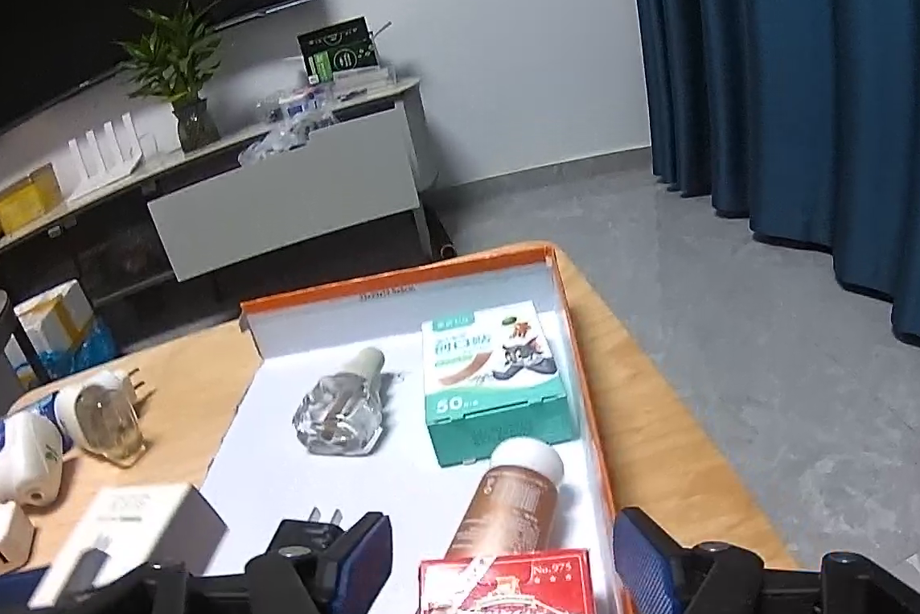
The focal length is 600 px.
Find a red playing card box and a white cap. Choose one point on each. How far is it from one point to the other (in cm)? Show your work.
Red playing card box: at (509, 607), depth ≈ 18.8 cm
White cap: at (527, 461), depth ≈ 25.2 cm
Difference in the image plane ≈ 4.2 cm
Depth difference = 25.2 - 18.8 = 6.4 cm
Distance = sqrt(difference in the image plane^2 + depth difference^2) = sqrt(4.2^2 + 6.4^2) = 7.7 cm
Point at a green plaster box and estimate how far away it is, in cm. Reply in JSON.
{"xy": [493, 394], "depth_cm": 29.5}
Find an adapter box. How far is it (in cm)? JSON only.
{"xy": [127, 527], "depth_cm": 16.9}
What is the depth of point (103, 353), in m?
1.285
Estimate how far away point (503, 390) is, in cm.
29.6
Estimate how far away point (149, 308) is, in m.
1.607
